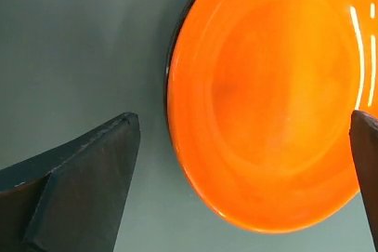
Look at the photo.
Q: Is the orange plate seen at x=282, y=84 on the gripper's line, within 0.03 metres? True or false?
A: False
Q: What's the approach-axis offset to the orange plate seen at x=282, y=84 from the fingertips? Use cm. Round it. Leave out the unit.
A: 5
